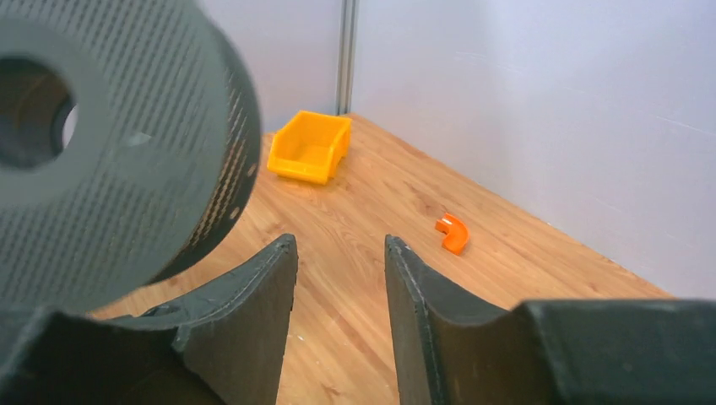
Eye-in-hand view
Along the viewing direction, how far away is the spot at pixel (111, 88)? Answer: Depth: 160 mm.
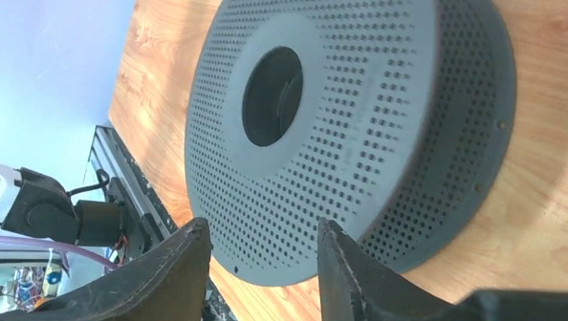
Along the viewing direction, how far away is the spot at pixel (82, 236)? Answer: Depth: 520 mm.
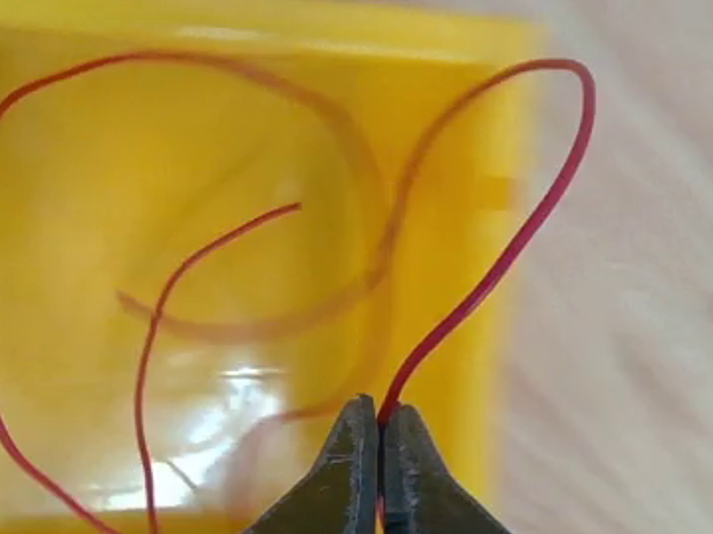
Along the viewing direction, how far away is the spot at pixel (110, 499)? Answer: Depth: 241 mm.
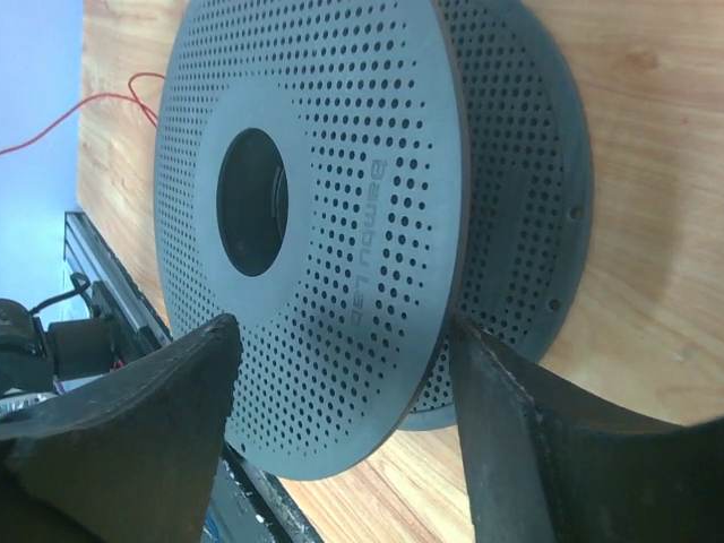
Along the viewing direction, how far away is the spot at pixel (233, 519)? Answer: Depth: 349 mm.
